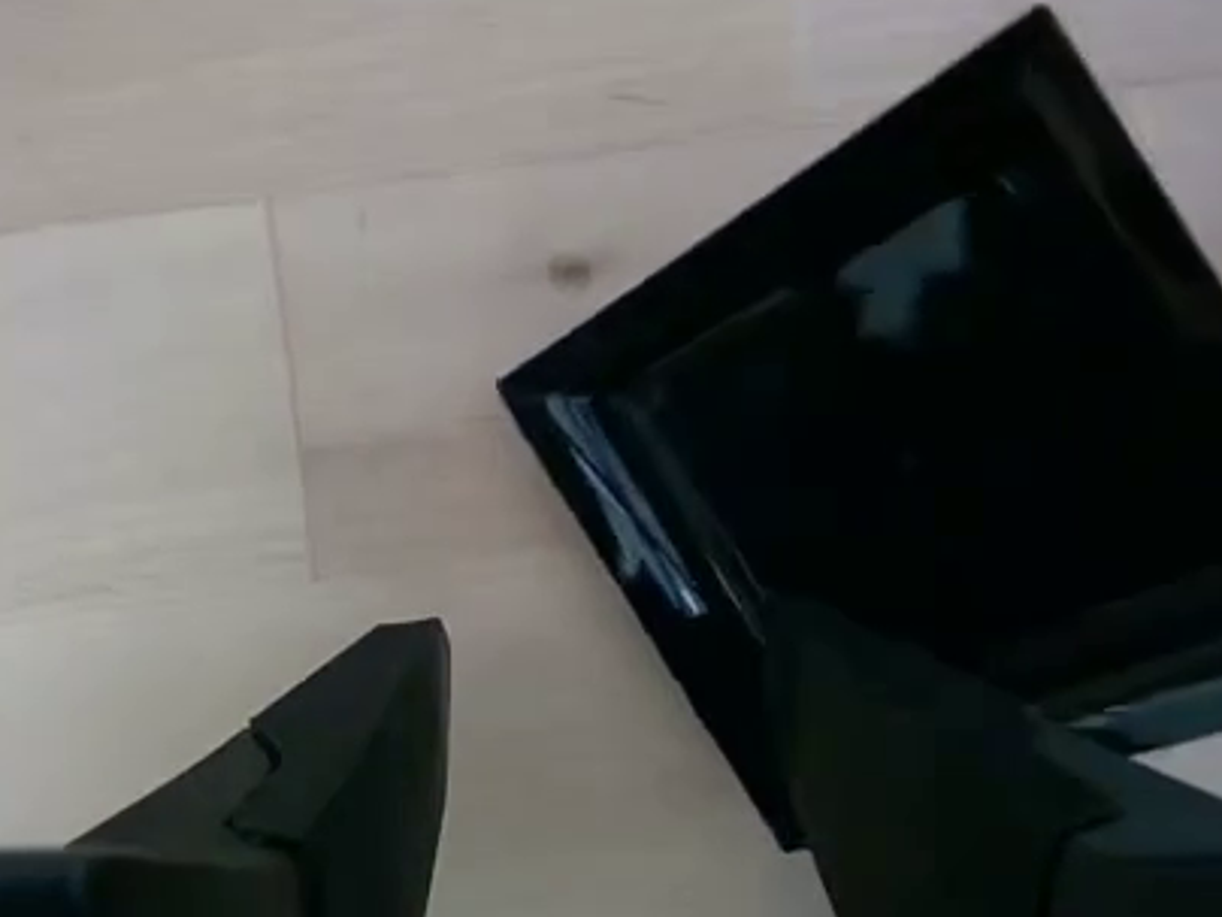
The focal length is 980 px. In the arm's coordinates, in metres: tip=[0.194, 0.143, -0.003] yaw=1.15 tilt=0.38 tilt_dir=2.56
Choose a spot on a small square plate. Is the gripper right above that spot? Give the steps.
Small square plate: pixel (984, 425)
Where the gripper would land: (586, 621)
Gap right in the picture ≈ 0.048 m
Gap up in the picture ≈ 0.023 m
Picture right, in the arm's axes = (cos(yaw), sin(yaw)) = (cos(1.15), sin(1.15)) = (0.408, 0.913)
Picture up, in the arm's axes = (-sin(yaw), cos(yaw)) = (-0.913, 0.408)
Move = gap right × picture right + gap up × picture up = 0.048 × (0.408, 0.913) + 0.023 × (-0.913, 0.408) = (-0.001, 0.053) m
Target = tip + move = (0.194, 0.143) + (-0.001, 0.053) = (0.193, 0.196) m
Distance to move = √((-0.001)² + 0.053²) = 0.053 m
Lined up (within 0.02 m)? 0.053 ≥ 0.02, so no
